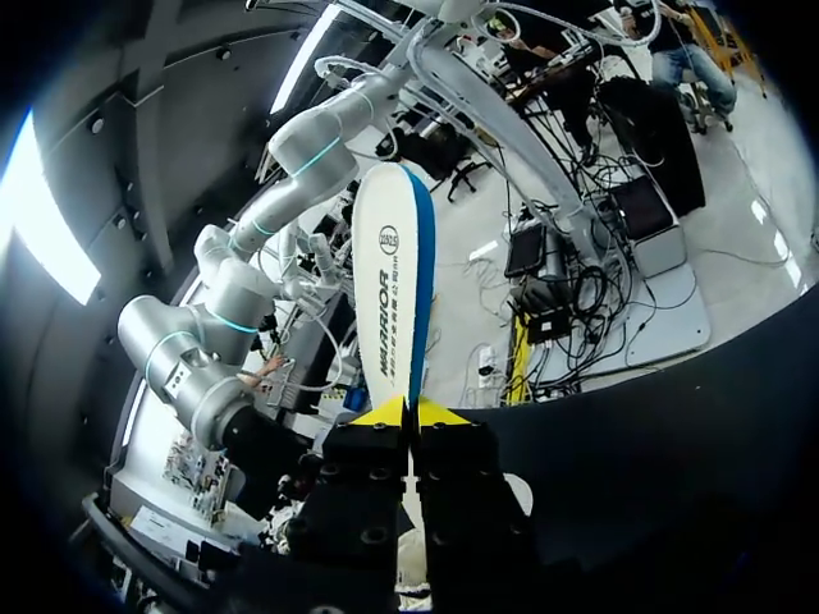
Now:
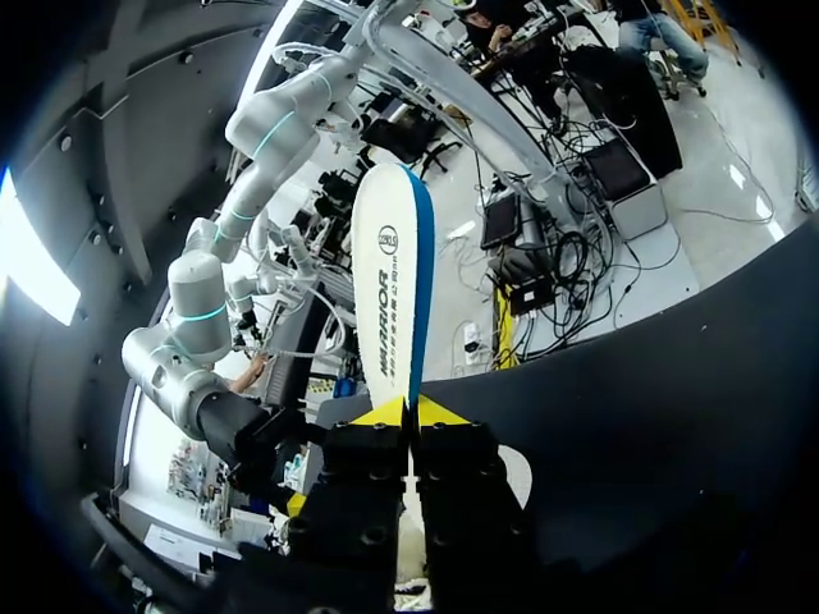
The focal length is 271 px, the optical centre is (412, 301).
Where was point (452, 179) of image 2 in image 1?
[479, 199]
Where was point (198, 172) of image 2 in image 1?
[228, 167]
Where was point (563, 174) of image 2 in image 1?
[590, 209]
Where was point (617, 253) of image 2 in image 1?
[635, 291]
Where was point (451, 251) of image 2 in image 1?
[474, 272]
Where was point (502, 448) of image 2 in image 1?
[507, 473]
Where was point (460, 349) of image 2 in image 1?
[473, 372]
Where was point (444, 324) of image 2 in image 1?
[460, 344]
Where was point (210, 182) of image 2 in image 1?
[239, 178]
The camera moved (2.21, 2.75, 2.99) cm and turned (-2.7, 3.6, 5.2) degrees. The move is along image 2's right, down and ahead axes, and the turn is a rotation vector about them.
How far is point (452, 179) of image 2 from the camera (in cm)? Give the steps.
Match in image 1: (479, 199)
Lens distortion: too large to triangulate
Depth ≈ 251.9 cm
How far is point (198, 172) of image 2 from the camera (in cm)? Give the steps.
Match in image 1: (228, 167)
Lens distortion: too large to triangulate
Depth ≈ 314.8 cm
